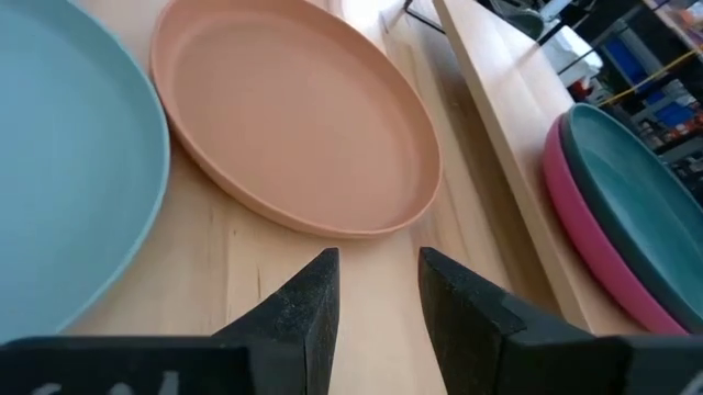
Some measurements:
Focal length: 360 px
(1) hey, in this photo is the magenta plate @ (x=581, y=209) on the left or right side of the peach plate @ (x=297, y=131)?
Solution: Right
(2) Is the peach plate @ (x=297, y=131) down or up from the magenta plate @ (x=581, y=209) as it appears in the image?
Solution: Up
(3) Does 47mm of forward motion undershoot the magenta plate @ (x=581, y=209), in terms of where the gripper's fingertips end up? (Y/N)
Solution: Y
